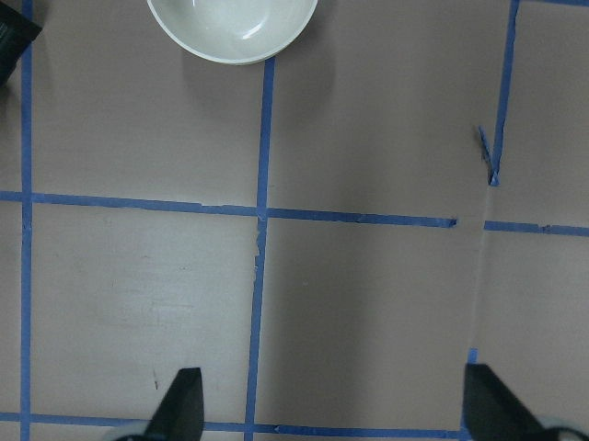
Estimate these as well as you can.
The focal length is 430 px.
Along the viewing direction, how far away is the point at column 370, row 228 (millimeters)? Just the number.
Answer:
452
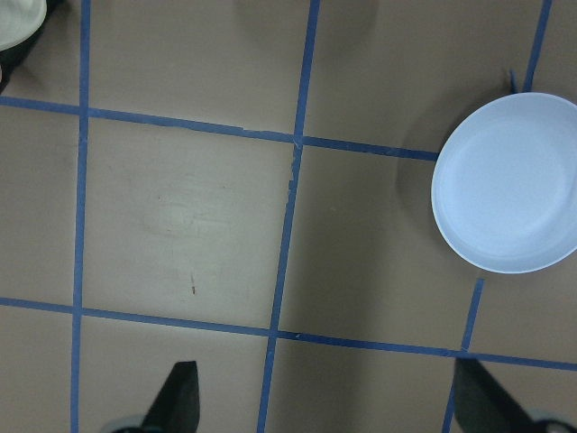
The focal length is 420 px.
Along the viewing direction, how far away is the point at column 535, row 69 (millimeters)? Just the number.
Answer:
460
